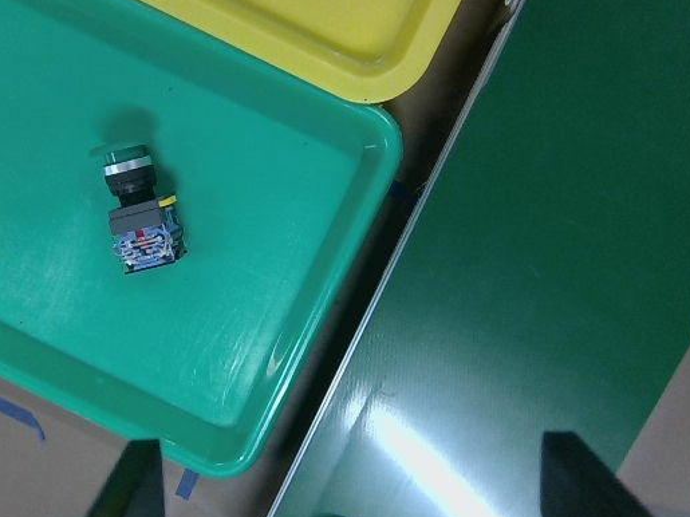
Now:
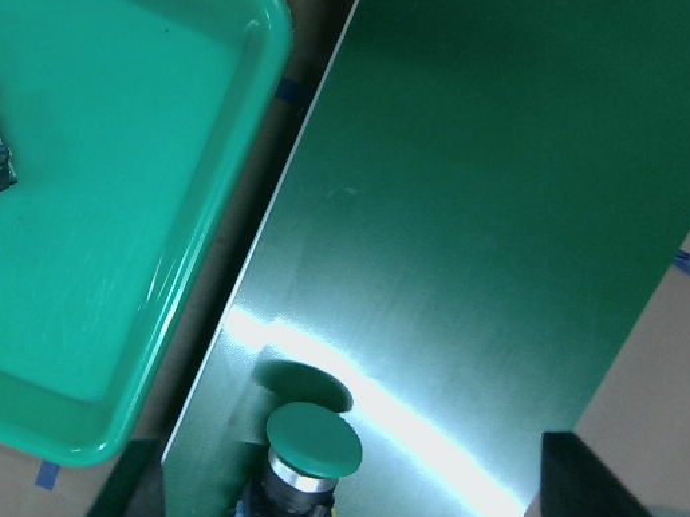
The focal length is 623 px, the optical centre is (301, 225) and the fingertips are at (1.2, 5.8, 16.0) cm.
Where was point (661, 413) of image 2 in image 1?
out of view
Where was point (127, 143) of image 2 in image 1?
[270, 226]
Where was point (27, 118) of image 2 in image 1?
[199, 205]
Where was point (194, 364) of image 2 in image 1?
[311, 409]
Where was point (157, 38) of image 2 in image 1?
[297, 149]
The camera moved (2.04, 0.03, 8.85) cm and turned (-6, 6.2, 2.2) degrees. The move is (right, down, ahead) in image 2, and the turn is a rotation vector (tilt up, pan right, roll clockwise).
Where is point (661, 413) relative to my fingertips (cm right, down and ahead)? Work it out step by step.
Match in image 1: out of view, so can't triangulate
Depth by eye ~ 33.1 cm
Right of the camera = (x - centre x) * depth / focal length = (661 - 301) * 33.1 / 623 = 19.1 cm
Down from the camera = (y - centre y) * depth / focal length = (413 - 225) * 33.1 / 623 = 10.0 cm
From the fingertips = (right, down, depth) - fingertips = (19.1, 10.0, 33.1) - (1.2, 5.8, 16.0) = (17.9, 4.2, 17.1) cm
Would the fingertips close on that exact spot? no
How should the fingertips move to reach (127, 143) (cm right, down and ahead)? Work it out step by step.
Match in image 1: (270, 226)
Lens distortion: small
With the camera's turn undone = (270, 226) rotated by (6, -6.2, -2.2) degrees = (200, 163)
Parallax in x = 200 - 127 = 73 px
Pixels from centre = 200 - 301 = -101 px
Depth = (focal length * move right - pixels from centre * move ahead) / parallax = (623 * 2.04 - (-101) * 8.85) / 73 = (1270.92 - (-893.85)) / 73 = 2164.77 / 73 = 29.7 cm
Right of the camera = (x - centre x) * depth / focal length = (127 - 301) * 29.7 / 623 = -8.3 cm
Down from the camera = (y - centre y) * depth / focal length = (143 - 225) * 29.7 / 623 = -3.9 cm
From the fingertips = (right, down, depth) - fingertips = (-8.3, -3.9, 29.7) - (1.2, 5.8, 16.0) = (-9.5, -9.7, 13.7) cm
Would the fingertips close on that exact spot? no
